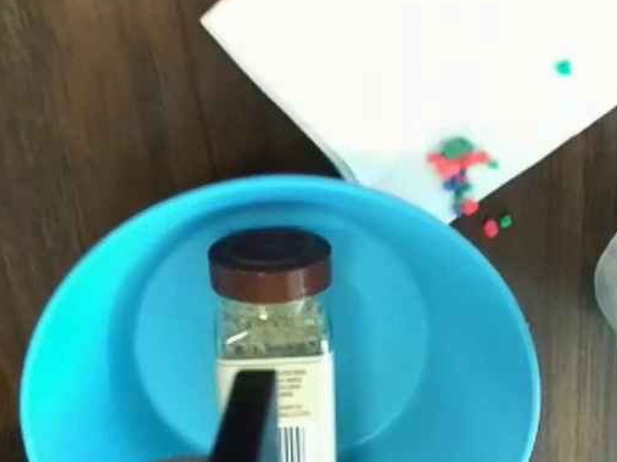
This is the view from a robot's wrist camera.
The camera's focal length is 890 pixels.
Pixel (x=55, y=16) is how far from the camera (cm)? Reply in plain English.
The camera sees pixel (x=55, y=16) at a depth of 31.9 centimetres.
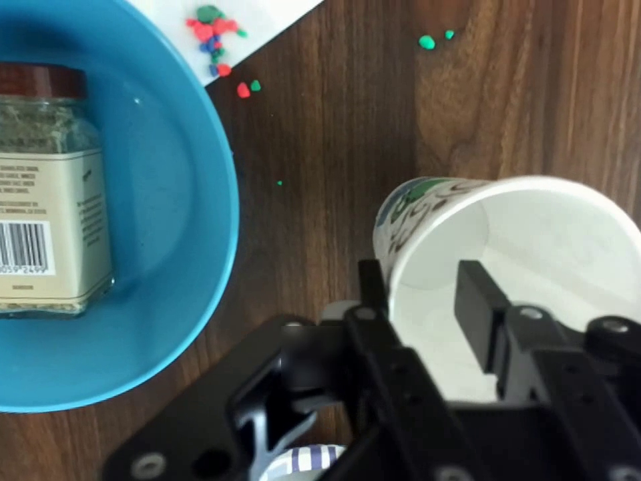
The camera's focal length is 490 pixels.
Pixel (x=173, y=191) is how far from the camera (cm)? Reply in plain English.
The camera sees pixel (x=173, y=191) at a depth of 24.7 centimetres.
